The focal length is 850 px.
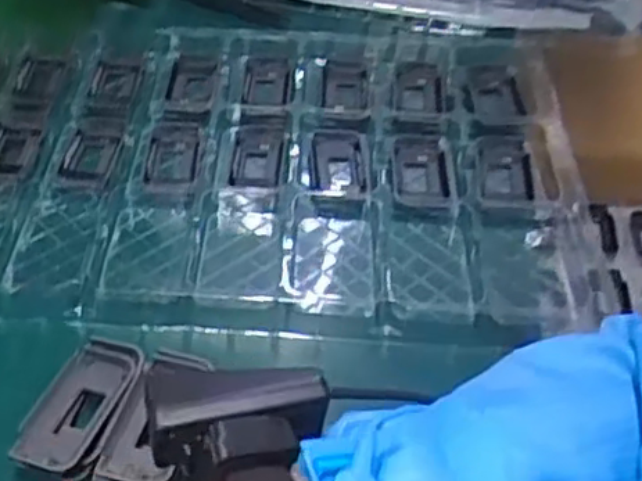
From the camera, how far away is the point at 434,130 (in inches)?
24.45

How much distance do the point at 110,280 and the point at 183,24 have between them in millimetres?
265

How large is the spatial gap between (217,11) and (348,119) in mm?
199

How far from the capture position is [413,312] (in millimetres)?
499

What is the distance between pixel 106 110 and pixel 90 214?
0.11 m

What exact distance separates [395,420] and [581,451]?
77 millimetres

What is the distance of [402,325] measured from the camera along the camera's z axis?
495 millimetres

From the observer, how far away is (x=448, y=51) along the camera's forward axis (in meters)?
0.69

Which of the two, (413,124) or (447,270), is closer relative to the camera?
(447,270)

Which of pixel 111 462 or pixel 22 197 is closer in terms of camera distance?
pixel 111 462

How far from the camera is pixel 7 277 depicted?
50.4cm

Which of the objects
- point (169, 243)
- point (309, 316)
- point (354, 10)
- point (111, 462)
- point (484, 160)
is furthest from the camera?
point (354, 10)

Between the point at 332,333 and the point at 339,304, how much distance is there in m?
0.02

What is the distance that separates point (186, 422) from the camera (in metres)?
0.31

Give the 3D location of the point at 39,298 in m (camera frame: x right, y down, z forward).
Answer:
(-0.167, 0.035, 0.491)

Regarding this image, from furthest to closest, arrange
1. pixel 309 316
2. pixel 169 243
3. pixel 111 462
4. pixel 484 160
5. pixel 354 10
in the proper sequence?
pixel 354 10, pixel 484 160, pixel 169 243, pixel 309 316, pixel 111 462

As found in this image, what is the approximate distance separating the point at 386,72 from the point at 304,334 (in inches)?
10.66

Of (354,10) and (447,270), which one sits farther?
(354,10)

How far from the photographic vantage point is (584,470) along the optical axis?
1.128ft

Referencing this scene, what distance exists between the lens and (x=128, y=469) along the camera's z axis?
1.285ft

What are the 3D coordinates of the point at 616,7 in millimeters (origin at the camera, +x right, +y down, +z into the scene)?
(233, -184, 700)

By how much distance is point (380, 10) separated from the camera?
28.80 inches

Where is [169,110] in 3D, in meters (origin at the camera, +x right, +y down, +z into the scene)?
(-0.112, -0.096, 0.623)
